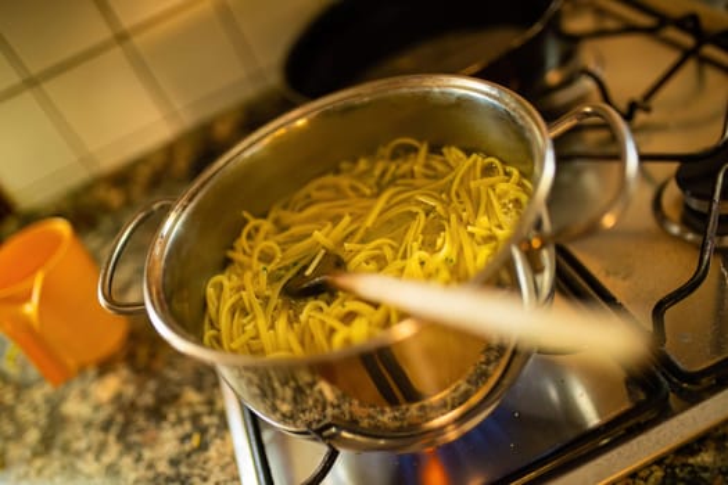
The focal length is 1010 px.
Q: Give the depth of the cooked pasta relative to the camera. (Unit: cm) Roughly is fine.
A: 59 centimetres
